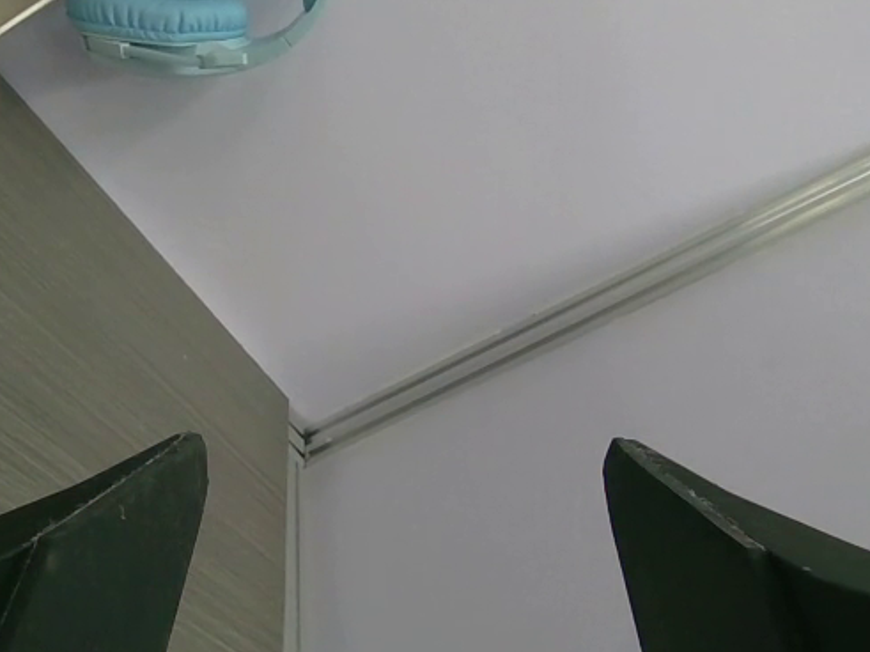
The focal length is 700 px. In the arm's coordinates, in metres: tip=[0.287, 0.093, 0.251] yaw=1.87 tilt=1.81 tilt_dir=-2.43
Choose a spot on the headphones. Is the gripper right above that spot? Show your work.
Headphones: pixel (186, 31)
Spot straight below the gripper: left of the image
Error right in the image ≈ -0.163 m (measured in the arm's xy plane; from this camera angle, the point appears right of the landing spot)
Error up in the image ≈ 0.365 m
Image right, in the arm's axes = (cos(yaw), sin(yaw)) = (cos(1.87), sin(1.87)) = (-0.295, 0.956)
Image up, in the arm's axes = (-sin(yaw), cos(yaw)) = (-0.956, -0.295)
Move = error right × image right + error up × image up = -0.163 × (-0.295, 0.956) + 0.365 × (-0.956, -0.295) = (-0.301, -0.264) m
New position = tip + move = (0.287, 0.093) + (-0.301, -0.264) = (-0.014, -0.171) m
Length of the move = √((-0.301)² + (-0.264)²) = 0.400 m
Lined up (within 0.02 m)? 0.400 ≥ 0.02, so no
